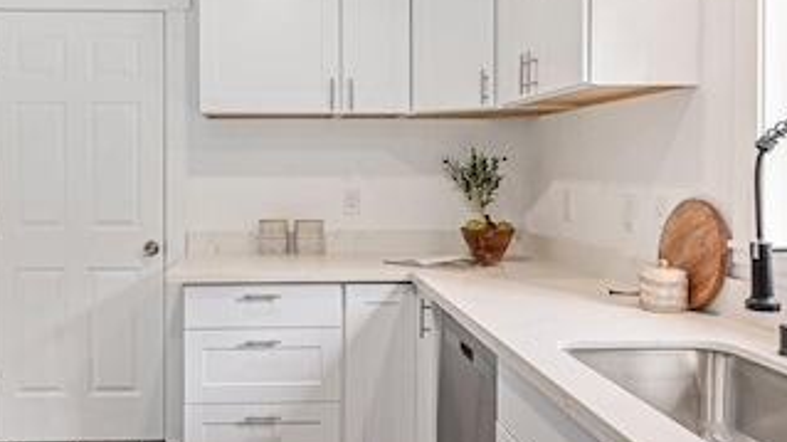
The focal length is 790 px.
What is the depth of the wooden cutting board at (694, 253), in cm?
209.0
